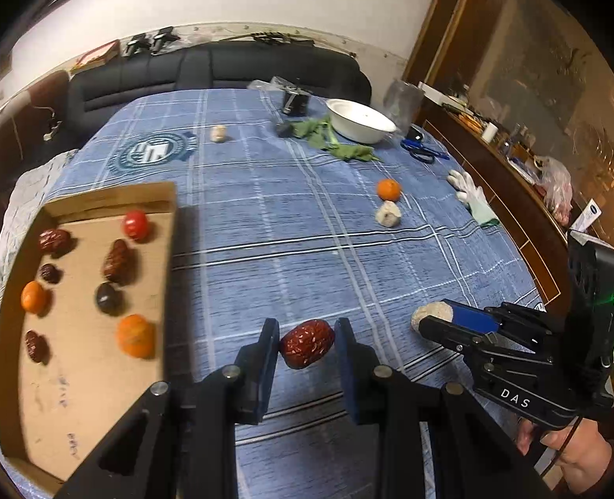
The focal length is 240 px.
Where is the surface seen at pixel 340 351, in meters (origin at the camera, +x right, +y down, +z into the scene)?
(0.014, 0.042, 0.095)

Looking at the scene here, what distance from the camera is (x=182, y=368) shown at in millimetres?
146

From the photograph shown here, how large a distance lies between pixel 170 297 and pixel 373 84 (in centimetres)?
163.5

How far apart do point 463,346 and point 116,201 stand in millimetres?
343

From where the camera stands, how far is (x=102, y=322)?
0.460ft

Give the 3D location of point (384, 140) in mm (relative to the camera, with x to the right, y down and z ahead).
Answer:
(169, -240, 472)

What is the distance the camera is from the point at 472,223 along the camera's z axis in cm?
33.7

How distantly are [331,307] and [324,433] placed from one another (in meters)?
0.108

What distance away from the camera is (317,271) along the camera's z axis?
0.229m

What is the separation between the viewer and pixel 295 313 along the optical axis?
19.8cm

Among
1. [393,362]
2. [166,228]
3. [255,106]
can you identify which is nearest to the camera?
[393,362]

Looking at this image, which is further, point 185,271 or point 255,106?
point 255,106

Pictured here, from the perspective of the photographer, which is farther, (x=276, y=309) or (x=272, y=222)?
(x=272, y=222)

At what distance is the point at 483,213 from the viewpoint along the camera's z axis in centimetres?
36.7

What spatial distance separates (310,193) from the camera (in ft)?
0.981

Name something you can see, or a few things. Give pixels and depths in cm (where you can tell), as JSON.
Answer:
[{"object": "dark can", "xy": [295, 102], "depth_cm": 43.0}, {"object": "red tomato", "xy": [135, 224], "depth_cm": 18.4}, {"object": "white glove", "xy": [472, 198], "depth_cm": 38.1}, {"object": "white bowl", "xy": [360, 121]}, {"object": "cardboard tray", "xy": [93, 369]}, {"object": "red date", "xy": [307, 344], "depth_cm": 10.3}]

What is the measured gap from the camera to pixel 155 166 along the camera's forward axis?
274mm

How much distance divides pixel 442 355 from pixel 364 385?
18.4 cm
